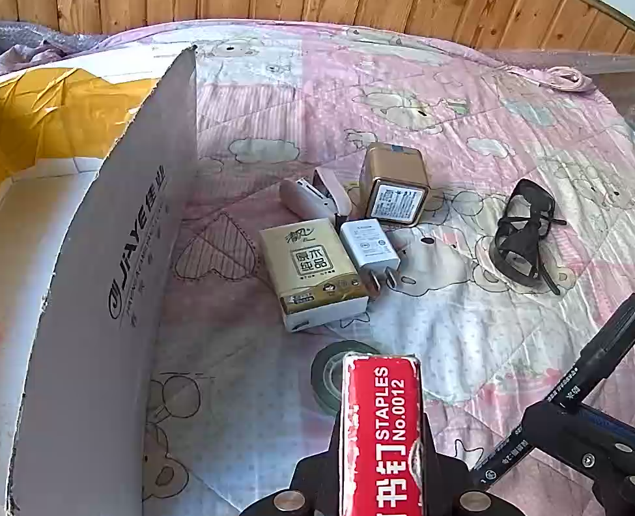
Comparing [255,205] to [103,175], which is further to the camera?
[255,205]

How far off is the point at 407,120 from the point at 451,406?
1.127ft

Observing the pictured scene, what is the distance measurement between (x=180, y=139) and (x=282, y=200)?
0.103m

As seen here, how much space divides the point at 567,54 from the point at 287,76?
23.29 inches

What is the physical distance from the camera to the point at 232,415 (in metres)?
0.212

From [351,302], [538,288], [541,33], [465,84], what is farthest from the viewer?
[541,33]

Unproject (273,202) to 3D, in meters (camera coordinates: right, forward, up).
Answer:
(-0.037, 0.331, 0.047)

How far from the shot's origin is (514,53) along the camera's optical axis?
661 millimetres

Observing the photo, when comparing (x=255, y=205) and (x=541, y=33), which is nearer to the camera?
(x=255, y=205)

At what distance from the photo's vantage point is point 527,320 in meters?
0.275

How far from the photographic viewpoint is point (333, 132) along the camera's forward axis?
1.350 feet

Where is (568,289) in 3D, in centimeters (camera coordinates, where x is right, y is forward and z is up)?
(22.0, 30.2, -2.2)

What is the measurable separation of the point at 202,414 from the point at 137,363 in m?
0.048

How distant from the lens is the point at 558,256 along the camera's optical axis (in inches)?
13.02

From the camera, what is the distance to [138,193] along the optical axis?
0.197m

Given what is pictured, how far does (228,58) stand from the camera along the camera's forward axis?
1.732 feet

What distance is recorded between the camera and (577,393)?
127 mm

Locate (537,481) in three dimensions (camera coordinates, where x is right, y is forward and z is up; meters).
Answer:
(0.135, 0.193, -0.137)

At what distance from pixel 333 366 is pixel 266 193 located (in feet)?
0.546

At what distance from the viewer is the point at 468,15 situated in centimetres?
61.1

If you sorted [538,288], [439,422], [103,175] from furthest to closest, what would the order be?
[538,288], [439,422], [103,175]

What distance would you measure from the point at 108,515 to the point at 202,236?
0.691 ft

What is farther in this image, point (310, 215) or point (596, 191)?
point (596, 191)
